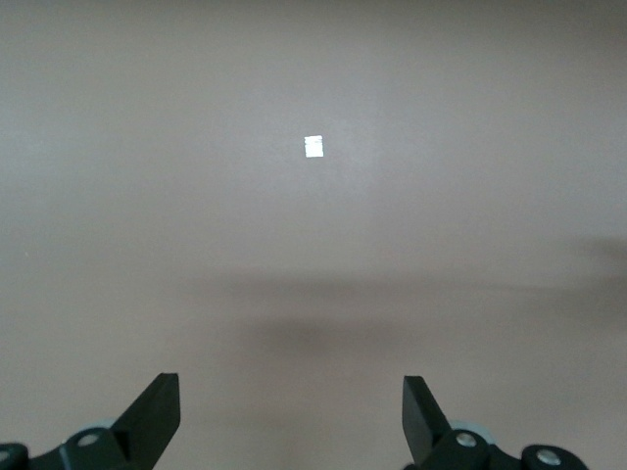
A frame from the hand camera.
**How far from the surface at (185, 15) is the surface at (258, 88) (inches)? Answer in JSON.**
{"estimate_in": 5.7}

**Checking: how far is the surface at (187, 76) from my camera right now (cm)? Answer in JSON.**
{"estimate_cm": 55.0}

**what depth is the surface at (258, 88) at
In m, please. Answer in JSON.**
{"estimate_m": 0.548}

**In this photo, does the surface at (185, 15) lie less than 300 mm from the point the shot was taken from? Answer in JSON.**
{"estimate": false}

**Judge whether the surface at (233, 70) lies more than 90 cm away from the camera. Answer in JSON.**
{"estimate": false}

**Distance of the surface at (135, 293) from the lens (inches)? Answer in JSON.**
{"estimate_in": 23.3}

